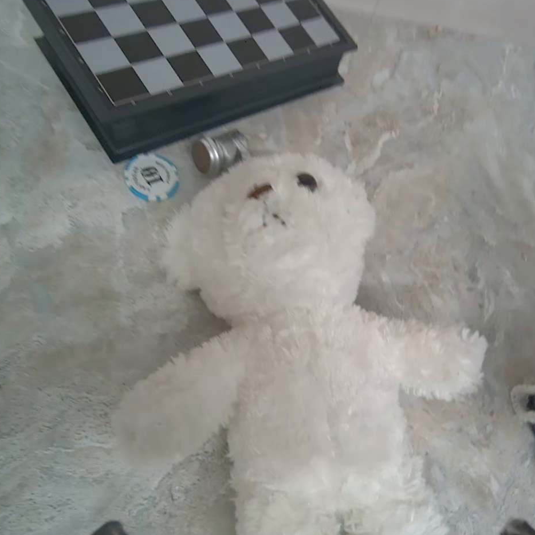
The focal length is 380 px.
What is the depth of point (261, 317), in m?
0.231
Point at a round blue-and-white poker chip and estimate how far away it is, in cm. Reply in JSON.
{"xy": [149, 170], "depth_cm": 30.7}
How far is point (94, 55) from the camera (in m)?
0.284
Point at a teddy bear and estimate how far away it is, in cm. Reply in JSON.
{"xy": [302, 376], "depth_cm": 21.3}
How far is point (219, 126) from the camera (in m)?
0.341
